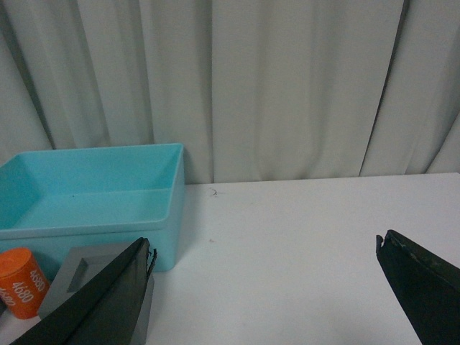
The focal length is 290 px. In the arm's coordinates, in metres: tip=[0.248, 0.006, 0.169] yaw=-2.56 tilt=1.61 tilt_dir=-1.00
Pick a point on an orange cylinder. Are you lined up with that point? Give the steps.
Orange cylinder: pixel (24, 285)
Where the gripper would land, going straight down: below the picture
Error right in the picture ≈ -0.257 m
Error up in the picture ≈ 0.159 m
Picture right, in the arm's axes = (cos(yaw), sin(yaw)) = (cos(-2.56), sin(-2.56)) = (-0.836, -0.549)
Picture up, in the arm's axes = (-sin(yaw), cos(yaw)) = (0.549, -0.836)
Move = error right × picture right + error up × picture up = -0.257 × (-0.836, -0.549) + 0.159 × (0.549, -0.836) = (0.302, 0.008) m
Target = tip + move = (0.248, 0.006) + (0.302, 0.008) = (0.550, 0.014) m
Length of the move = √(0.302² + 0.008²) = 0.302 m
Lined up (within 0.02 m)? 0.302 ≥ 0.02, so no
